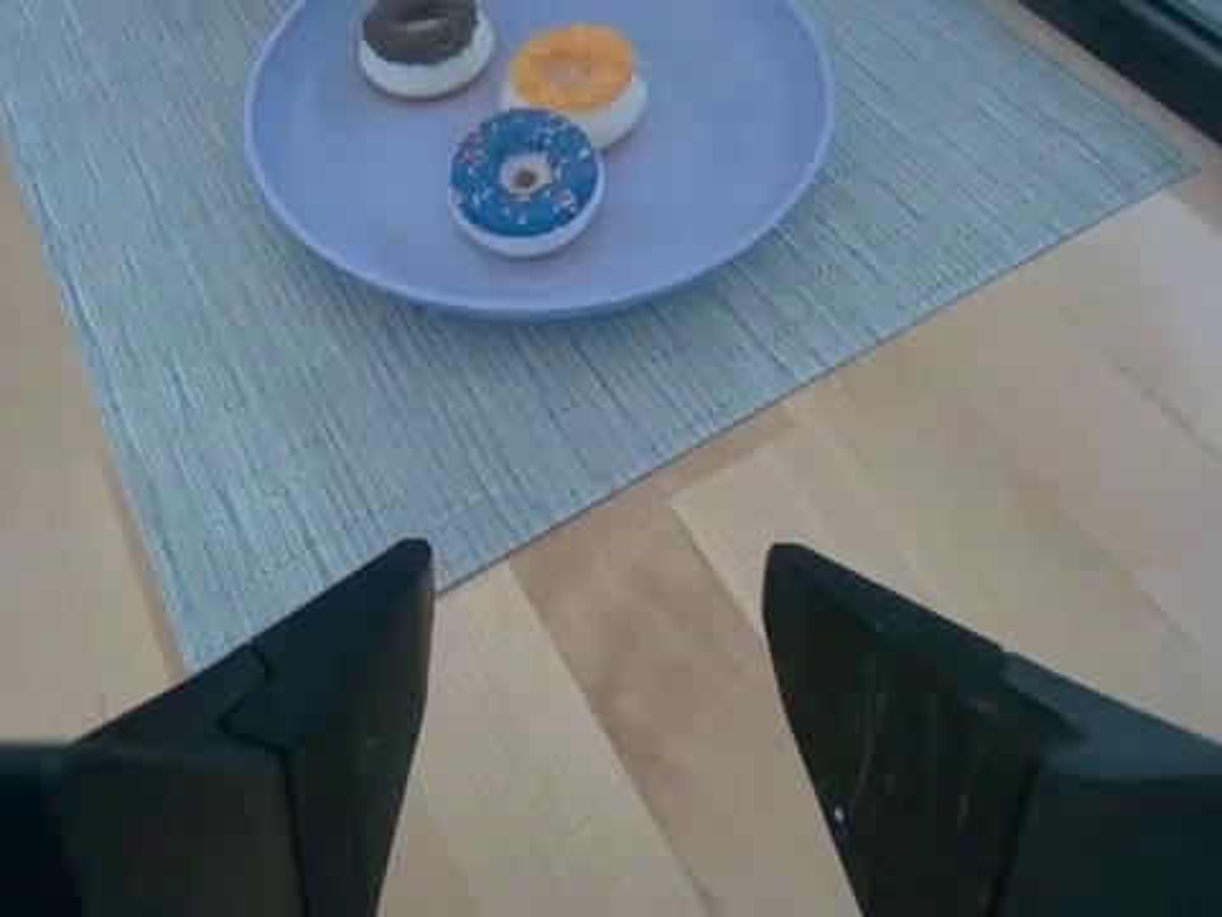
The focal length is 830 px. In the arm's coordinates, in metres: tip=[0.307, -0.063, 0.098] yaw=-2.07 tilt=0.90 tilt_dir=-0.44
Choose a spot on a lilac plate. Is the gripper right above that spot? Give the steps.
Lilac plate: at (714, 166)
Spot straight below the gripper: (602, 764)
Offset right in the image: about 0.045 m
Offset up in the image: about 0.194 m
Image right, in the arm's axes = (cos(yaw), sin(yaw)) = (cos(-2.07), sin(-2.07)) = (-0.479, -0.878)
Image up, in the arm's axes = (-sin(yaw), cos(yaw)) = (0.878, -0.479)
Move = offset right * image right + offset up * image up = 0.045 * (-0.479, -0.878) + 0.194 * (0.878, -0.479) = (0.149, -0.132) m
Goal = tip + move = (0.307, -0.063) + (0.149, -0.132) = (0.456, -0.195) m
Distance to move = sqrt(0.149^2 + (-0.132)^2) = 0.199 m
Lined up (within 0.02 m)? 0.199 >= 0.02, so no
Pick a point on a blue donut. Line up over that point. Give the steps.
Blue donut: at (525, 166)
Spot straight below the gripper: (602, 764)
Offset right in the image: about -0.019 m
Offset up in the image: about 0.177 m
Image right, in the arm's axes = (cos(yaw), sin(yaw)) = (cos(-2.07), sin(-2.07)) = (-0.479, -0.878)
Image up, in the arm's axes = (-sin(yaw), cos(yaw)) = (0.878, -0.479)
Move = offset right * image right + offset up * image up = -0.019 * (-0.479, -0.878) + 0.177 * (0.878, -0.479) = (0.165, -0.068) m
Goal = tip + move = (0.307, -0.063) + (0.165, -0.068) = (0.472, -0.131) m
Distance to move = sqrt(0.165^2 + (-0.068)^2) = 0.178 m
Lined up before moving (within 0.02 m)? 0.178 >= 0.02, so no
